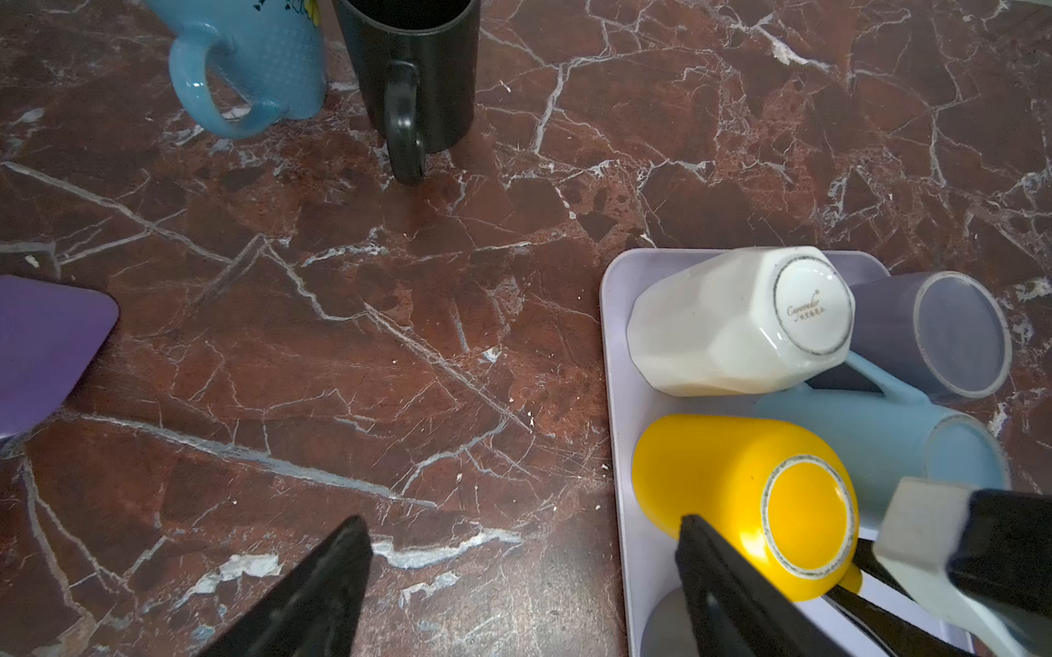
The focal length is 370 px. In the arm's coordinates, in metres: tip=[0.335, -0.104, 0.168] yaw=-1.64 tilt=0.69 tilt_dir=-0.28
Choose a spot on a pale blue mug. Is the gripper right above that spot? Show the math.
Pale blue mug: at (853, 433)
Where the gripper would land: (480, 460)
Offset right in the image ≈ 0.213 m
Offset up in the image ≈ 0.017 m
Image right, in the arm's axes = (cos(yaw), sin(yaw)) = (cos(-1.64), sin(-1.64)) = (-0.069, -0.998)
Image up, in the arm's axes = (-sin(yaw), cos(yaw)) = (0.998, -0.069)
Move = offset right × image right + offset up × image up = 0.213 × (-0.069, -0.998) + 0.017 × (0.998, -0.069) = (0.002, -0.214) m
Goal = tip + move = (0.335, -0.104) + (0.002, -0.214) = (0.337, -0.318) m
Length of the move = √(0.002² + (-0.214)²) = 0.214 m
Lined up (within 0.02 m)? 0.214 ≥ 0.02, so no
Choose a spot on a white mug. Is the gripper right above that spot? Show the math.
White mug: at (718, 330)
Where the gripper would land: (480, 460)
Offset right in the image ≈ 0.116 m
Offset up in the image ≈ 0.067 m
Image right, in the arm's axes = (cos(yaw), sin(yaw)) = (cos(-1.64), sin(-1.64)) = (-0.069, -0.998)
Image up, in the arm's axes = (-sin(yaw), cos(yaw)) = (0.998, -0.069)
Move = offset right × image right + offset up × image up = 0.116 × (-0.069, -0.998) + 0.067 × (0.998, -0.069) = (0.059, -0.120) m
Goal = tip + move = (0.335, -0.104) + (0.059, -0.120) = (0.394, -0.224) m
Length of the move = √(0.059² + (-0.120)²) = 0.134 m
Lined up (within 0.02 m)? 0.134 ≥ 0.02, so no
